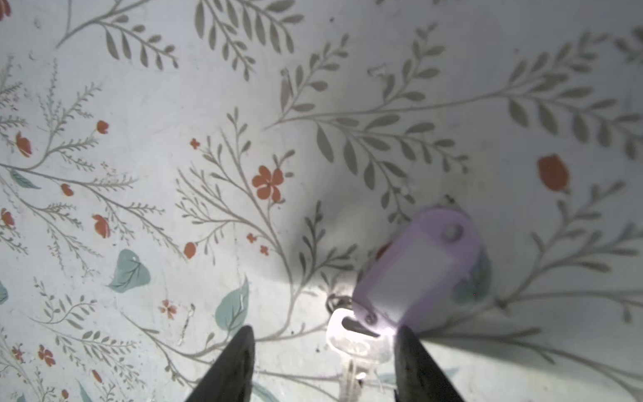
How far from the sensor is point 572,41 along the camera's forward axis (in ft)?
0.207

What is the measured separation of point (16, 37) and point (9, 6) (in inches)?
0.43

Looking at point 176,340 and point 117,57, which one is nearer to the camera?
point 117,57

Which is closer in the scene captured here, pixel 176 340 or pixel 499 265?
pixel 499 265

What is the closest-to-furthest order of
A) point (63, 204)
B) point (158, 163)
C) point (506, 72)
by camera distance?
point (506, 72) < point (158, 163) < point (63, 204)

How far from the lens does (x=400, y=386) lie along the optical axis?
0.317 ft

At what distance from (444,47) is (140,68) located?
0.106m

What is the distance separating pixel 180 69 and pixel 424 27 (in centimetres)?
8.3

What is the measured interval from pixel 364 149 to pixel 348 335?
67 mm

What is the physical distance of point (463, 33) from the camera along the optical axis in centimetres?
6.9

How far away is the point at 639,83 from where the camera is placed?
0.062m

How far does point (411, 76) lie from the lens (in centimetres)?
7.6

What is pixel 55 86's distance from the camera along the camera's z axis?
0.400 feet

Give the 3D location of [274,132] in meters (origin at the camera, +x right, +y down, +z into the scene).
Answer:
(-0.016, -0.022, 0.095)

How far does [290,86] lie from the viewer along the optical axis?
8.8 centimetres

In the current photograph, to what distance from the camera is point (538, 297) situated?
0.273 feet

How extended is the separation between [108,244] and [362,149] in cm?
13.4

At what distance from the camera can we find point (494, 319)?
0.293 feet

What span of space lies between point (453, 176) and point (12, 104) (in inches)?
7.77

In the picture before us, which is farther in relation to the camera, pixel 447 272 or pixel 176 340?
pixel 176 340

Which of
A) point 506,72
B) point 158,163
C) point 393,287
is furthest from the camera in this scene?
point 158,163

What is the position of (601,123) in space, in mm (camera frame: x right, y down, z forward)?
(68, -18, 66)

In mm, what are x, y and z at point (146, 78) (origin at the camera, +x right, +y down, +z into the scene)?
(-66, -43, 105)
